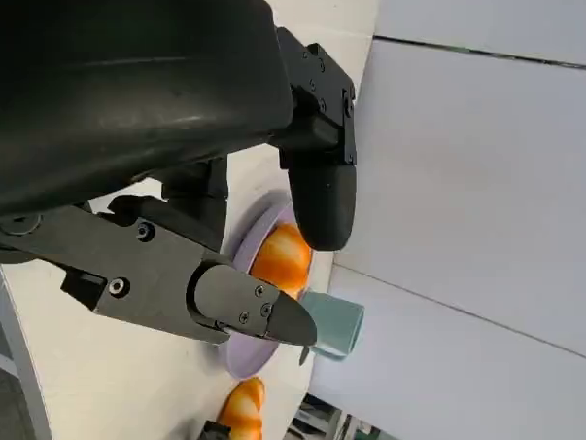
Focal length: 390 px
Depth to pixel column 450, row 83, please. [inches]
~21.4 in
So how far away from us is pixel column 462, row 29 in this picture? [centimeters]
~51.7 cm
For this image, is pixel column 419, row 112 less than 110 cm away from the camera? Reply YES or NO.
YES
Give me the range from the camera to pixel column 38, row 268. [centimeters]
~17.5 cm
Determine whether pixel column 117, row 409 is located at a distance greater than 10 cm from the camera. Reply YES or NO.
YES
